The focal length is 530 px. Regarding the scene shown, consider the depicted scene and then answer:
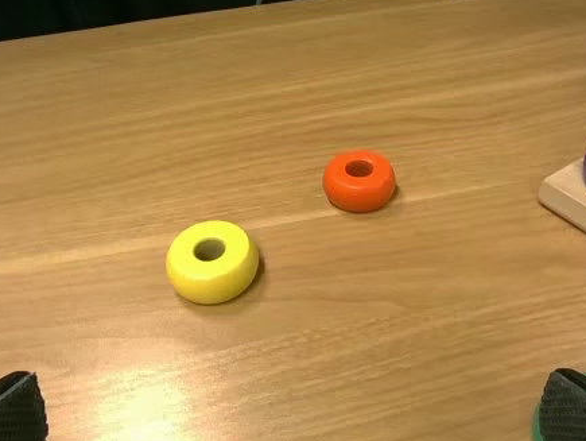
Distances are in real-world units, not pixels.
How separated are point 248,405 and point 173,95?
29.2 centimetres

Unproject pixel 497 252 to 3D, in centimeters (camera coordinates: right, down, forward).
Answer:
(11.1, 1.7, 28.7)

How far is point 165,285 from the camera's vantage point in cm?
28.6

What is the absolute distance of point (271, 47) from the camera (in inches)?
19.48

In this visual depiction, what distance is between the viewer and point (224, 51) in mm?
497

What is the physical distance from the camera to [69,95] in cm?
45.4

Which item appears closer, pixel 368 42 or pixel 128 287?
pixel 128 287

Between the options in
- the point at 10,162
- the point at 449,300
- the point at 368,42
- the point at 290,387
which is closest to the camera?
the point at 290,387

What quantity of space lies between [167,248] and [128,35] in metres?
0.328

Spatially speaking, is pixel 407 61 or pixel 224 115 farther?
pixel 407 61

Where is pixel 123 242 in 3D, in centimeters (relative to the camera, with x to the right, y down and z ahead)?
(-10.1, 1.3, 31.4)

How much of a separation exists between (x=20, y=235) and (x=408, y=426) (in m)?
0.253

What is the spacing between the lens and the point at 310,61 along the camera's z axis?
0.470 m

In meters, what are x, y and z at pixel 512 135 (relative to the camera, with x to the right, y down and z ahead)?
(0.152, -0.059, 0.366)

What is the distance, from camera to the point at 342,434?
218 millimetres

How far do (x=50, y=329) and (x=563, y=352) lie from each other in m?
0.249

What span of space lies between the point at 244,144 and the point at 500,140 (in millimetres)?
178

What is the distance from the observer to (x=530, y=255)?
0.284m

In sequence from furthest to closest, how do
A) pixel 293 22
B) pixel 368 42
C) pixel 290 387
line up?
pixel 293 22 > pixel 368 42 > pixel 290 387

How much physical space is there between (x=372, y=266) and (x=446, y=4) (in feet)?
1.228

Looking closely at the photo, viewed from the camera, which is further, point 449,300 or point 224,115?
point 224,115

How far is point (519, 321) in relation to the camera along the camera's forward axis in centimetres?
25.3

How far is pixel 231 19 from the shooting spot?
0.552 m
